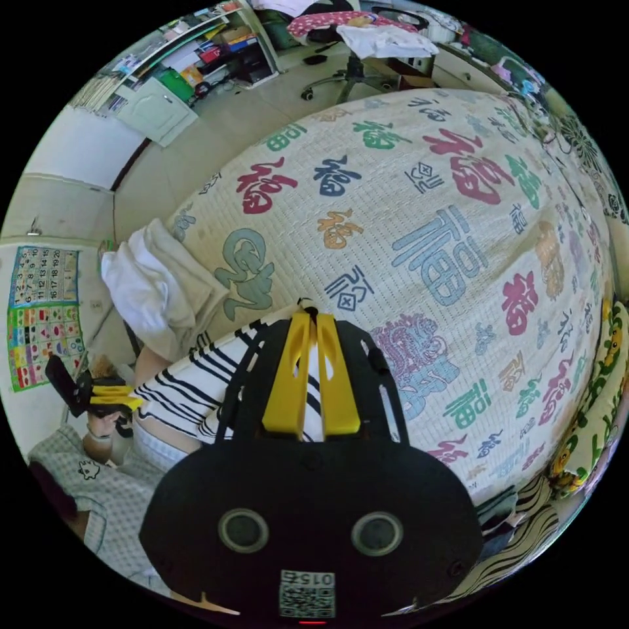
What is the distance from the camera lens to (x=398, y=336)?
233 mm

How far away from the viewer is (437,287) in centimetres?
21.7

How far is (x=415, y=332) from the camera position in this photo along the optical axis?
22.8 centimetres

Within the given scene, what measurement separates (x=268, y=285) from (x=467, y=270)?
29.0cm

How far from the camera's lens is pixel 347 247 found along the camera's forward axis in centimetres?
23.2

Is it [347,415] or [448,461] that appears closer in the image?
[347,415]

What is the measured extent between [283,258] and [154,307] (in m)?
0.185

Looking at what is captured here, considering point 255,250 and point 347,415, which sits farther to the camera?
point 255,250

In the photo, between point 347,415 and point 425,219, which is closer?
point 347,415

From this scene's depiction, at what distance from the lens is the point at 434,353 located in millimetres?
226

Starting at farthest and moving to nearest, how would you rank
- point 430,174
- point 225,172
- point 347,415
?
point 225,172 → point 430,174 → point 347,415

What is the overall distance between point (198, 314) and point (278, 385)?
253mm

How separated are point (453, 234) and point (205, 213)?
1.306ft

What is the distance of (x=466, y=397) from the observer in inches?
8.68

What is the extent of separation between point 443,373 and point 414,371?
0.049 meters

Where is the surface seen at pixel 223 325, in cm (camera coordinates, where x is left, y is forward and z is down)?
(15.0, 27.7, 1.0)

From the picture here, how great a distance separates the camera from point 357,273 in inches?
9.20

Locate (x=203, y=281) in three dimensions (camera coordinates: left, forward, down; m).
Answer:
(0.172, 0.248, -0.058)

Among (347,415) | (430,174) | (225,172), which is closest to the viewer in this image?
(347,415)

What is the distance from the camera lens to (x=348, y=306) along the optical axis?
0.240 metres

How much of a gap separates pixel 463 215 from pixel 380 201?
0.435 feet

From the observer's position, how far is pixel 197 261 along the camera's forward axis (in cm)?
25.7

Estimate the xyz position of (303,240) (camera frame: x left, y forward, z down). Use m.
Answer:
(0.018, 0.241, -0.109)
